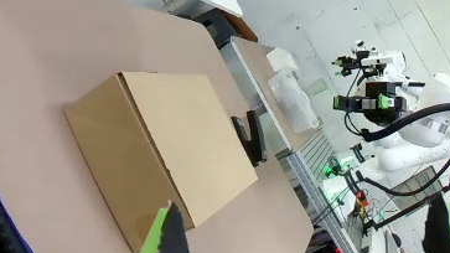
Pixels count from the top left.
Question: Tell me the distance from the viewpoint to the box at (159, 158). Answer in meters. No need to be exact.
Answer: Looks like 0.44 meters.

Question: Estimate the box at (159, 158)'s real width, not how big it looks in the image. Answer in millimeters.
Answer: About 180 millimeters across.

